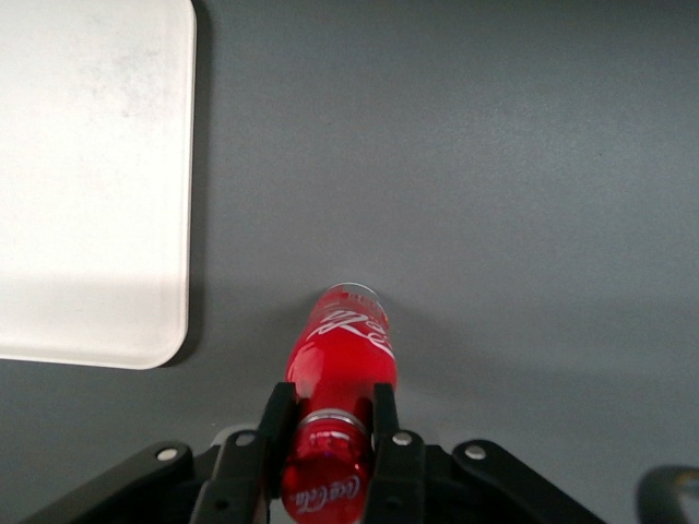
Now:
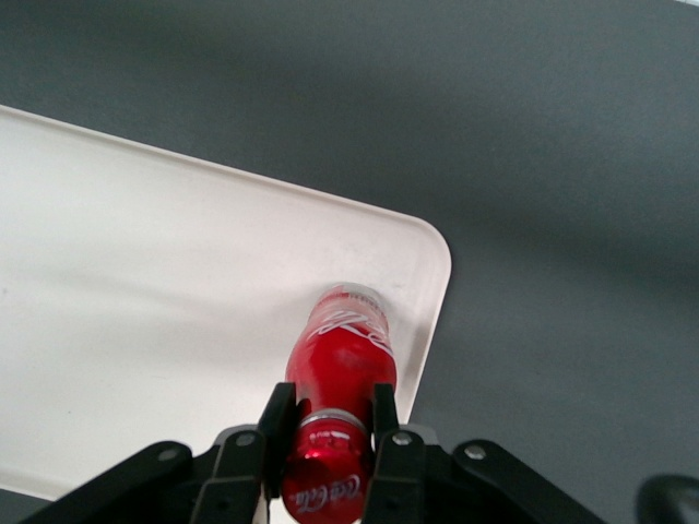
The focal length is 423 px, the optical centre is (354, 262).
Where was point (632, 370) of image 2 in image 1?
[433, 98]
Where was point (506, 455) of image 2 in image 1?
on the gripper
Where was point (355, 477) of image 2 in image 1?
moved
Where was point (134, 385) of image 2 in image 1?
out of view
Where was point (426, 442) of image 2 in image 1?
on the gripper
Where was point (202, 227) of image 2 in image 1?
out of view
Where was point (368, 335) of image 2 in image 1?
moved
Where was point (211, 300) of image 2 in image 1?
out of view
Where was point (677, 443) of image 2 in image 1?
[499, 173]
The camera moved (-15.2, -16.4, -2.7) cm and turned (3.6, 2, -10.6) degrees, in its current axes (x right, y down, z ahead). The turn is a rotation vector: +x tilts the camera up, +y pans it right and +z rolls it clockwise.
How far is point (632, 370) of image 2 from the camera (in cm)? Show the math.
Match in image 1: (433, 98)
Lens distortion: small
Corrected for the turn = (433, 98) rotated by (-3.6, -2, 10.6) degrees = (442, 144)
Shift in y = 144 - 370 = -226 px
Pixels from centre = 144 - 262 = -118 px
Depth = (focal length * move down - pixels from centre * move ahead) / shift = (423 * (-16.4) - (-118) * (-2.7)) / (-226) = (-6937.2 - 318.6) / (-226) = -7255.8 / (-226) = 32.1 cm
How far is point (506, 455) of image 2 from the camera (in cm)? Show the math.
Match in image 1: it moves with the camera, so can't triangulate
Estimated depth: about 10.0 cm
